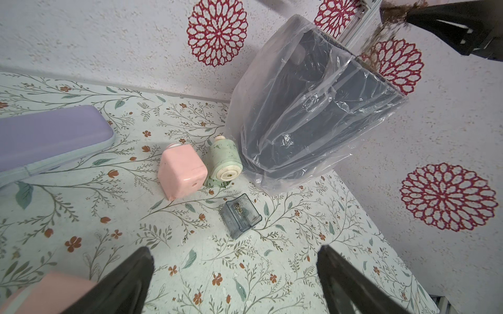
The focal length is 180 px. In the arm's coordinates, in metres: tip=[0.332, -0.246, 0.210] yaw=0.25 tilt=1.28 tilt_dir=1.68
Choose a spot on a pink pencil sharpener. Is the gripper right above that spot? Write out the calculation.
Pink pencil sharpener: pixel (182, 173)
Where the gripper would land: (173, 303)
Error right in the picture ≈ -0.035 m, after correcting for the viewing angle (in raw pixels, the point is right of the landing spot)
Error up in the picture ≈ 0.132 m
Picture right, in the arm's axes = (cos(yaw), sin(yaw)) = (cos(0.25), sin(0.25)) = (0.969, 0.247)
Picture up, in the arm's axes = (-sin(yaw), cos(yaw)) = (-0.247, 0.969)
Move = error right · picture right + error up · picture up = -0.035 · (0.969, 0.247) + 0.132 · (-0.247, 0.969) = (-0.067, 0.119) m
New position = tip + move = (0.332, -0.246) + (-0.067, 0.119) = (0.265, -0.127) m
Distance to move = √((-0.067)² + 0.119²) = 0.137 m
Lined up (within 0.02 m)? 0.137 ≥ 0.02, so no
